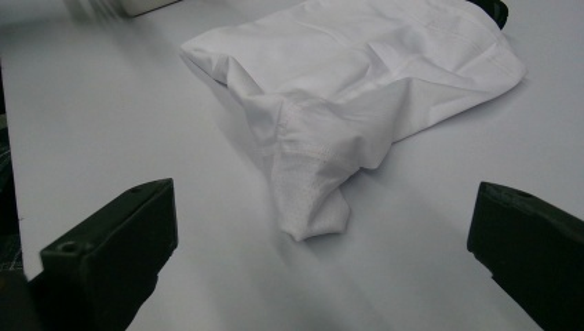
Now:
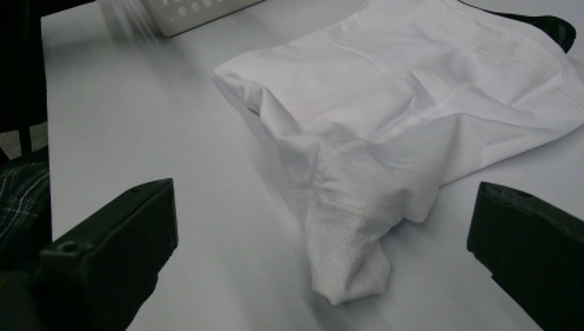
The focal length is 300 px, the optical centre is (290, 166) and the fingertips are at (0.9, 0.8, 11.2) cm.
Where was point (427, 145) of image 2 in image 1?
[380, 102]
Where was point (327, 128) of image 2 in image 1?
[290, 91]
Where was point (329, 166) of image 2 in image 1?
[292, 118]
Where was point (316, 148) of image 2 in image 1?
[279, 105]
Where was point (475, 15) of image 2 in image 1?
out of view
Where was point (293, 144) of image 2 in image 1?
[258, 103]
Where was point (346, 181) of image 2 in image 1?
[307, 130]
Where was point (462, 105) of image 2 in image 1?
[412, 72]
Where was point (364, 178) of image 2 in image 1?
[323, 128]
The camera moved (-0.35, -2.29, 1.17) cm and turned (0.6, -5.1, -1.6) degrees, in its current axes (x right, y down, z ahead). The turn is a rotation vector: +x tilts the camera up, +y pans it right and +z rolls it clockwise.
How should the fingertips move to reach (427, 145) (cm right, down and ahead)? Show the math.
Same point in image 1: (380, 102)
Lens distortion: small
Without the rotation = (380, 102) rotated by (-0.6, 5.1, 1.6) degrees = (412, 106)
Parallax in y = 106 - 145 = -39 px
Pixels from centre = 106 - 166 = -60 px
Depth = (focal length · move down - pixels from centre · move ahead) / parallax = (300 · (-2.29) - (-60) · 1.17) / (-39) = (-687 - (-70.2)) / (-39) = -616.8 / (-39) = 15.8 cm
Right of the camera = (x - centre x) · depth / focal length = (427 - 290) · 15.8 / 300 = 7.2 cm
Down from the camera = (y - centre y) · depth / focal length = (145 - 166) · 15.8 / 300 = -1.1 cm
From the fingertips = (right, down, depth) - fingertips = (7.2, -1.1, 15.8) - (0.9, 0.8, 11.2) = (6.3, -1.9, 4.6) cm
Is that point where the fingertips would close? no
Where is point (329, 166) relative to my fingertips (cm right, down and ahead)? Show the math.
Same point in image 1: (292, 118)
Lens distortion: small
Without the rotation = (292, 118) rotated by (-0.6, 5.1, 1.6) degrees = (320, 121)
Parallax in y = 121 - 166 = -45 px
Pixels from centre = 121 - 166 = -45 px
Depth = (focal length · move down - pixels from centre · move ahead) / parallax = (300 · (-2.29) - (-45) · 1.17) / (-45) = (-687 - (-52.65)) / (-45) = -634.35 / (-45) = 14.1 cm
Right of the camera = (x - centre x) · depth / focal length = (329 - 290) · 14.1 / 300 = 1.8 cm
Down from the camera = (y - centre y) · depth / focal length = (166 - 166) · 14.1 / 300 = 0.0 cm
From the fingertips = (right, down, depth) - fingertips = (1.8, 0.0, 14.1) - (0.9, 0.8, 11.2) = (0.9, -0.8, 2.9) cm
Is that point where the fingertips would close? no
